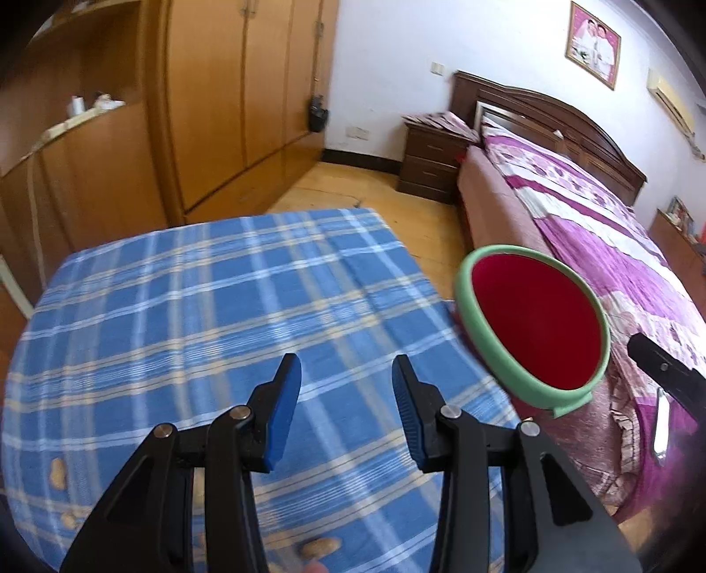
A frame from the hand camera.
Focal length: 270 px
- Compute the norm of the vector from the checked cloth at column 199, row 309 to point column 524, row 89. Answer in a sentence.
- The checked cloth at column 199, row 309 and point column 524, row 89 sit about 230.9 cm from each other.
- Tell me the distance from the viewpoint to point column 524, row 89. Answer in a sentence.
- The depth of point column 524, row 89 is 124.8 cm.
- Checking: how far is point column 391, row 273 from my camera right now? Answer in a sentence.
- Along the camera's viewing axis, point column 391, row 273 is 32.3 cm out.
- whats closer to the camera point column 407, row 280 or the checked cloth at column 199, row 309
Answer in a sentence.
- Of the two, point column 407, row 280 and the checked cloth at column 199, row 309, the one nearest the camera is the checked cloth at column 199, row 309.
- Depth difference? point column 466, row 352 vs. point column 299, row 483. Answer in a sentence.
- Point column 466, row 352 sits deeper in the scene than point column 299, row 483, by 9.4 cm.
